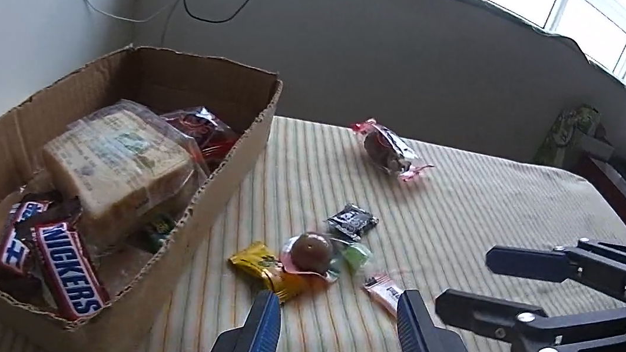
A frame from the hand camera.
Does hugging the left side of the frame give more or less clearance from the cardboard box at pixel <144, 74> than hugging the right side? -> less
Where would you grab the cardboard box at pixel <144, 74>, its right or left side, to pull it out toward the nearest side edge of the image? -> left
